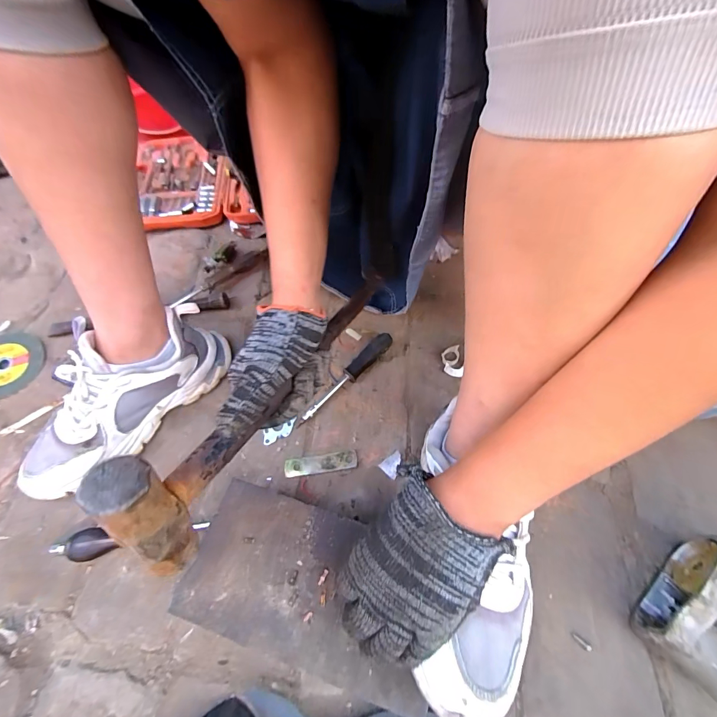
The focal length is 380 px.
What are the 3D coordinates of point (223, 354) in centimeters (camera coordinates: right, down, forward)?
(-18.3, -0.6, 50.8)

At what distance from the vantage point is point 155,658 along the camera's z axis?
1.184ft

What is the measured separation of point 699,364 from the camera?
182 mm

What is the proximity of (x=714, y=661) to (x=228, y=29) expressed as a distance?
23.89 inches

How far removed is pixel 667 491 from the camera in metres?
0.403

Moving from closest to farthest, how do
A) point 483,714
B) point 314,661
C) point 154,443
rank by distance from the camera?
point 483,714, point 314,661, point 154,443

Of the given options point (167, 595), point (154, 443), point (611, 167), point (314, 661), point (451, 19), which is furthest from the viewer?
point (154, 443)

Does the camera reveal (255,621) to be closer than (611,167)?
No

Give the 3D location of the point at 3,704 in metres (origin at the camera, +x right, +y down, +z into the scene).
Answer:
(-0.320, 0.313, 0.339)

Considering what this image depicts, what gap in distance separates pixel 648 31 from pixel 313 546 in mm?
382

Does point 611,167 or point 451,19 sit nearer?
point 611,167

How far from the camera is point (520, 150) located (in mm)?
168

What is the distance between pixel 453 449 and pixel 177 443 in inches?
13.65

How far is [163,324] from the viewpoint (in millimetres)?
442

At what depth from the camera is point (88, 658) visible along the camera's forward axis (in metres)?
0.362

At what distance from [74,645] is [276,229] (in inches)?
17.68

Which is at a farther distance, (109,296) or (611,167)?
(109,296)

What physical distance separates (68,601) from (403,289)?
1.708 ft

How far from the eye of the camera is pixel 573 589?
0.362m

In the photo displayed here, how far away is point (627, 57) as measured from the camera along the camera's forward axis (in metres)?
0.131

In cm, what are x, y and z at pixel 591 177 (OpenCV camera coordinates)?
(9.8, -7.6, 15.8)

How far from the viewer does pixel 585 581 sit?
1.200 ft

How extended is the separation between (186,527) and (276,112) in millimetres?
321
